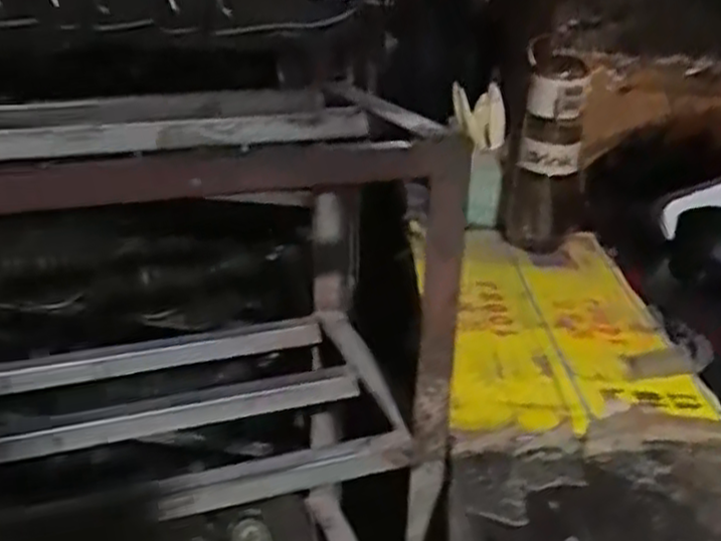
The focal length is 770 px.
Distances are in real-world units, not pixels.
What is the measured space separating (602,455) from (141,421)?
1.123 feet

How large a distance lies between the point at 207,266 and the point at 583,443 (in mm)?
740

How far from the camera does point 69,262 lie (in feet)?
3.919

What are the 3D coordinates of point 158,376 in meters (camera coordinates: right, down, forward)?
(-0.180, 0.095, 0.690)

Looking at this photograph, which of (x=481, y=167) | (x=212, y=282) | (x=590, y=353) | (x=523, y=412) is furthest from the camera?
(x=212, y=282)

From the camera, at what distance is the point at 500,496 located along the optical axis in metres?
0.525

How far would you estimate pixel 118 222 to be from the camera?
1.174 m

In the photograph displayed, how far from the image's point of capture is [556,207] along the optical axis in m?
0.937

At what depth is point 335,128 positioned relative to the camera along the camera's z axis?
549 mm

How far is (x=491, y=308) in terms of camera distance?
0.782 meters

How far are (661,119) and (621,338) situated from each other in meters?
0.329

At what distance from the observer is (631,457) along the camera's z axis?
0.570m

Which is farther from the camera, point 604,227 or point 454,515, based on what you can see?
point 604,227

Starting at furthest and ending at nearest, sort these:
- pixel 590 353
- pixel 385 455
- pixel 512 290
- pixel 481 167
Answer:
pixel 481 167, pixel 512 290, pixel 590 353, pixel 385 455

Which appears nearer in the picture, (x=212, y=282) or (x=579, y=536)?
(x=579, y=536)

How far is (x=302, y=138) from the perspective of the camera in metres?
0.538

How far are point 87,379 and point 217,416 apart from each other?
14.0cm

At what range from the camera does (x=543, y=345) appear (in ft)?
2.304

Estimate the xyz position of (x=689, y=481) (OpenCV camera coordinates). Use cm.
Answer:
(23.4, 15.0, 55.0)

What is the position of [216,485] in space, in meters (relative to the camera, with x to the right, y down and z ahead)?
(-0.093, 0.139, 0.502)

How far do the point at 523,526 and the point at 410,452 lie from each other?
0.092m

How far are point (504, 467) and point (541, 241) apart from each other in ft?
1.537
